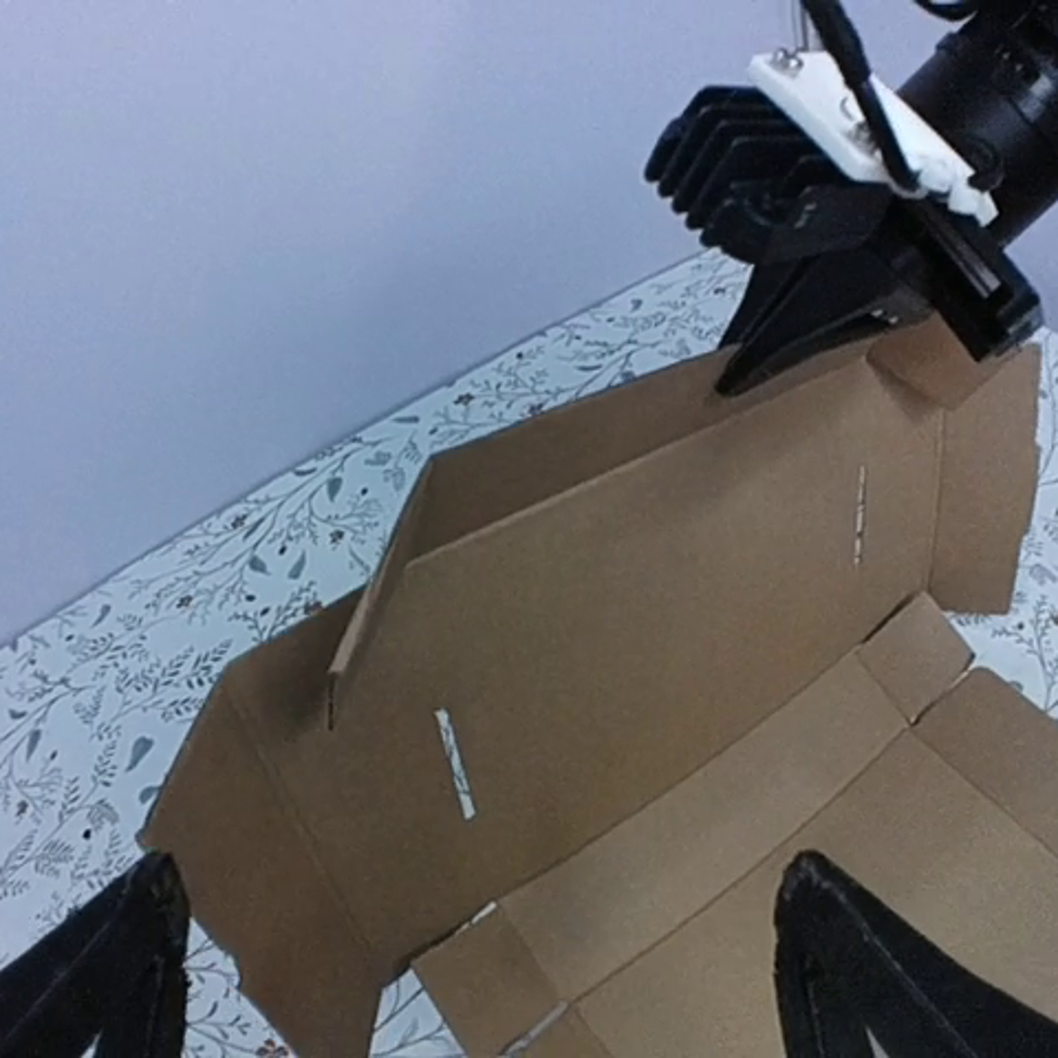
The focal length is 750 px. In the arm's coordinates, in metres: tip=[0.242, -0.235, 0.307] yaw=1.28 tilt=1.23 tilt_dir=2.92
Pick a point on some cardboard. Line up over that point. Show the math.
Cardboard: at (646, 660)
Going straight down, the gripper lands at: (598, 1055)
Gap right in the image ≈ 0.038 m
Gap up in the image ≈ 0.150 m
Image right, in the arm's axes = (cos(yaw), sin(yaw)) = (cos(1.28), sin(1.28)) = (0.287, 0.958)
Image up, in the arm's axes = (-sin(yaw), cos(yaw)) = (-0.958, 0.287)
Move = gap right · image right + gap up · image up = 0.038 · (0.287, 0.958) + 0.150 · (-0.958, 0.287) = (-0.133, 0.079) m
Target = tip + move = (0.242, -0.235) + (-0.133, 0.079) = (0.109, -0.156) m
Length of the move = √((-0.133)² + 0.079²) = 0.155 m
Already lined up (within 0.02 m)? 0.155 ≥ 0.02, so no
